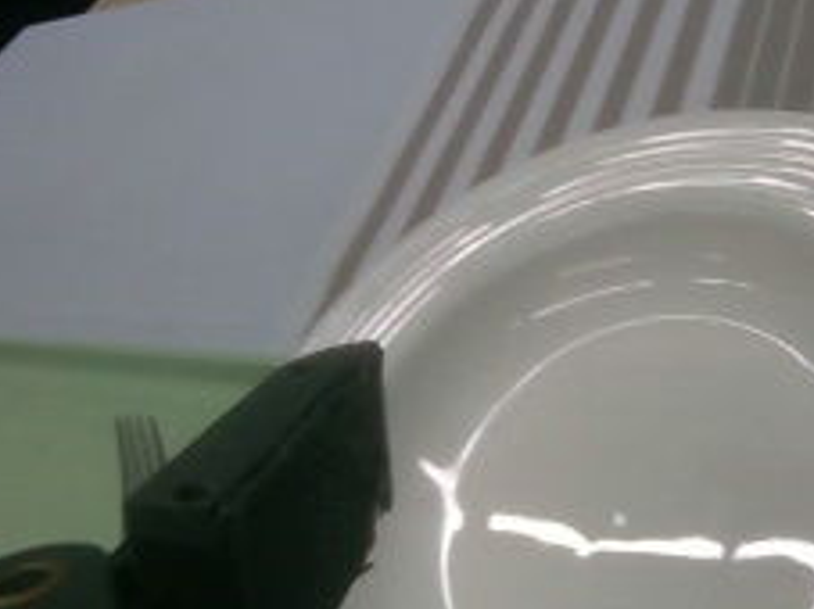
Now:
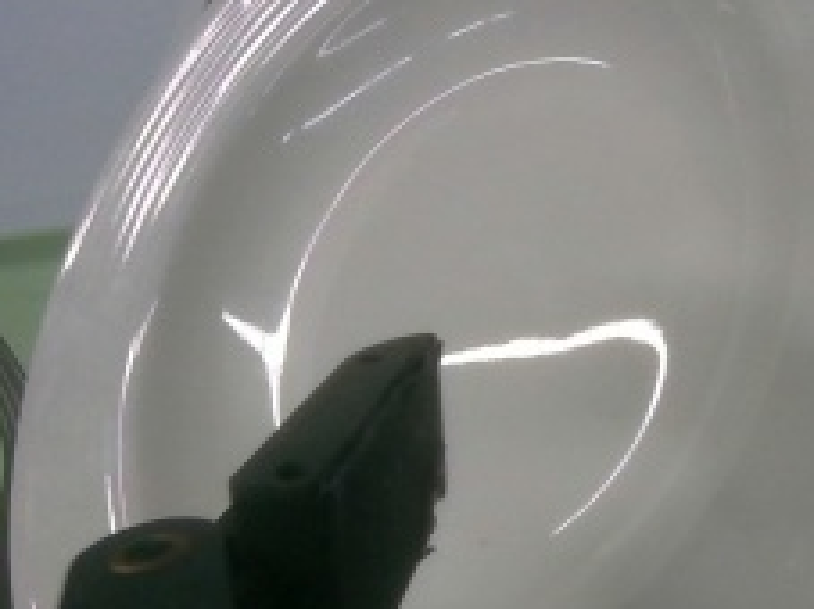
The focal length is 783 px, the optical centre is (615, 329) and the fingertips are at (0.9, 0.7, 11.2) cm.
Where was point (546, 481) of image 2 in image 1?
out of view
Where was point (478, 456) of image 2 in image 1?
out of view
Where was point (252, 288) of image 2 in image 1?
[431, 446]
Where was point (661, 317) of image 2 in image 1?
out of view
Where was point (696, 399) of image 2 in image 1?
out of view
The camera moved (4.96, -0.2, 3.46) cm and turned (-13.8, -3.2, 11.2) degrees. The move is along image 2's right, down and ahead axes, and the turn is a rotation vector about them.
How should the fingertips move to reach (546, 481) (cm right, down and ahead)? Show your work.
In image 1: out of view, so can't triangulate
Depth ~ 13.7 cm
Right of the camera = (x - centre x) * depth / focal length = (546 - 615) * 13.7 / 783 = -1.2 cm
Down from the camera = (y - centre y) * depth / focal length = (481 - 329) * 13.7 / 783 = 2.7 cm
Offset = (right, down, depth) - fingertips = (-1.2, 2.7, 13.7) - (0.9, 0.7, 11.2) = (-2.1, 2.0, 2.5) cm
Would the fingertips close on that exact spot? no
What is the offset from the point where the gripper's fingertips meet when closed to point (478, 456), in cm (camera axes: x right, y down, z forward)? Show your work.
In image 1: out of view, so can't triangulate
Depth ~ 14.8 cm
Right of the camera = (x - centre x) * depth / focal length = (478 - 615) * 14.8 / 783 = -2.6 cm
Down from the camera = (y - centre y) * depth / focal length = (456 - 329) * 14.8 / 783 = 2.4 cm
Offset = (right, down, depth) - fingertips = (-2.6, 2.4, 14.8) - (0.9, 0.7, 11.2) = (-3.5, 1.7, 3.6) cm
Would the fingertips close on that exact spot? no
